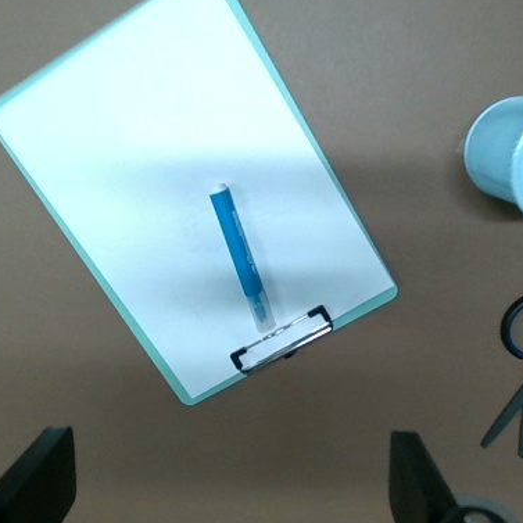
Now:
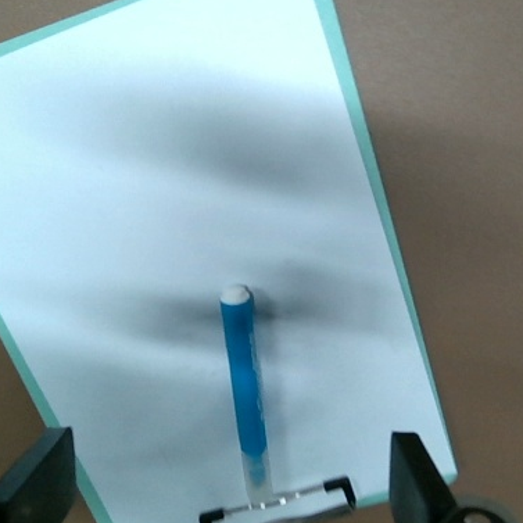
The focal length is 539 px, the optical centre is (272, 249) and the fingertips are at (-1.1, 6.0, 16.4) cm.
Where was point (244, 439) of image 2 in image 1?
[245, 286]
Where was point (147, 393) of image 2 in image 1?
[177, 271]
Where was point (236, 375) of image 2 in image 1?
[230, 242]
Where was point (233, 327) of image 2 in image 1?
[221, 210]
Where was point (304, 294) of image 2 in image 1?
[263, 181]
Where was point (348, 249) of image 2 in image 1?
[282, 145]
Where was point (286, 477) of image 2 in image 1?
[282, 313]
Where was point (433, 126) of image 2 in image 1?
[316, 55]
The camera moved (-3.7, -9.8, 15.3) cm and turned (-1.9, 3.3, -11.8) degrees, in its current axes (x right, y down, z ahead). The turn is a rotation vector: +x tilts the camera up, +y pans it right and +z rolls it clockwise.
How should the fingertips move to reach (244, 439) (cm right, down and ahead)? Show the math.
Match in image 1: (245, 286)
Lens distortion: small
Without the rotation = (245, 286) rotated by (1.9, -3.3, 11.8) degrees = (209, 259)
Parallax in y = 259 - 439 = -180 px
Pixels from centre = 259 - 249 = 10 px
Depth = (focal length * move down - pixels from centre * move ahead) / parallax = (539 * (-9.8) - 10 * 15.3) / (-180) = (-5282.2 - 153) / (-180) = -5435.2 / (-180) = 30.2 cm
Right of the camera = (x - centre x) * depth / focal length = (244 - 272) * 30.2 / 539 = -1.6 cm
Down from the camera = (y - centre y) * depth / focal length = (439 - 249) * 30.2 / 539 = 10.6 cm
From the fingertips = (right, down, depth) - fingertips = (-1.6, 10.6, 30.2) - (-1.1, 6.0, 16.4) = (-0.5, 4.6, 13.8) cm
Between the fingers? no
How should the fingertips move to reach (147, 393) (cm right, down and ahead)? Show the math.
Match in image 1: (177, 271)
Lens distortion: small
Without the rotation = (177, 271) rotated by (1.9, -3.3, 11.8) degrees = (144, 230)
Parallax in y = 230 - 393 = -163 px
Pixels from centre = 230 - 249 = -19 px
Depth = (focal length * move down - pixels from centre * move ahead) / parallax = (539 * (-9.8) - (-19) * 15.3) / (-163) = (-5282.2 - (-290.7)) / (-163) = -4991.5 / (-163) = 30.6 cm
Right of the camera = (x - centre x) * depth / focal length = (147 - 272) * 30.6 / 539 = -7.1 cm
Down from the camera = (y - centre y) * depth / focal length = (393 - 249) * 30.6 / 539 = 8.2 cm
From the fingertips = (right, down, depth) - fingertips = (-7.1, 8.2, 30.6) - (-1.1, 6.0, 16.4) = (-6.0, 2.2, 14.2) cm
Between the fingers? no
